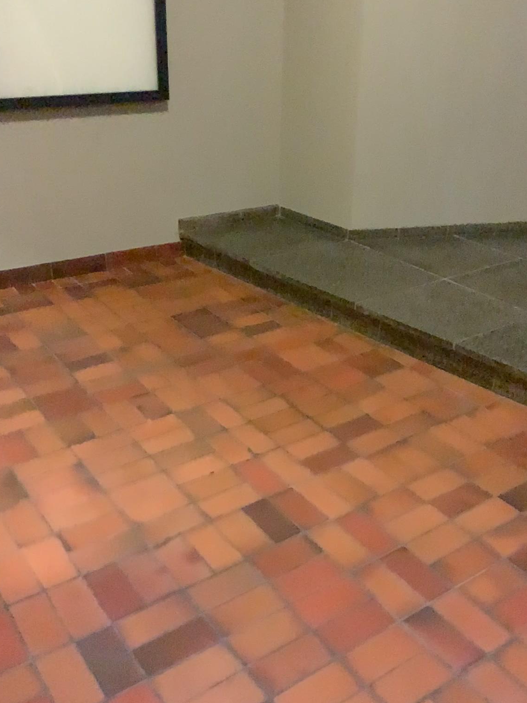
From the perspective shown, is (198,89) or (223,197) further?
(223,197)

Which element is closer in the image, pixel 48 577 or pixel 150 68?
pixel 48 577

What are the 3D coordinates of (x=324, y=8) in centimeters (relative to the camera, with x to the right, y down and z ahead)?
(32, -182, 392)

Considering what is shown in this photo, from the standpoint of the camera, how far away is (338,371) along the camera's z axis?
10.1ft

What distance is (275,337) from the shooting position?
338 cm

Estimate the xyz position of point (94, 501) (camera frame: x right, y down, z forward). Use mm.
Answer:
(-524, 463, 2309)

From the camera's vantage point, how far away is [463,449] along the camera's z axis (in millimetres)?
2585

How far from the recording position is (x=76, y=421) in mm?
2730

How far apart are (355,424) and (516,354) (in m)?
0.75

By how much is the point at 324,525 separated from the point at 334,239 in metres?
2.26

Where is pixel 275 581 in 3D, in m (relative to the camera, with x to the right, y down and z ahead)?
(0.03, 0.62, 2.01)

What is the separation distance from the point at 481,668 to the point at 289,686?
46 centimetres

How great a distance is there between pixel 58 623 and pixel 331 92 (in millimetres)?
3125

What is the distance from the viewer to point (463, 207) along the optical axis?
429 cm

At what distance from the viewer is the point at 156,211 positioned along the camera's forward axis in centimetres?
421

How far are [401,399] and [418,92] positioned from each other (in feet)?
6.27

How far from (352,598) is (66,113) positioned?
2.81m

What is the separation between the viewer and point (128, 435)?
2656 mm

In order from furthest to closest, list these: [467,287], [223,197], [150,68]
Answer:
[223,197], [150,68], [467,287]

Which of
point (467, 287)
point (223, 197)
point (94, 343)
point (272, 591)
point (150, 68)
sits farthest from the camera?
point (223, 197)

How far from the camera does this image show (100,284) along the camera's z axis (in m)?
3.89

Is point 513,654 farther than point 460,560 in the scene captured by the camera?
No

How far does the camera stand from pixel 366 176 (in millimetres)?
4068
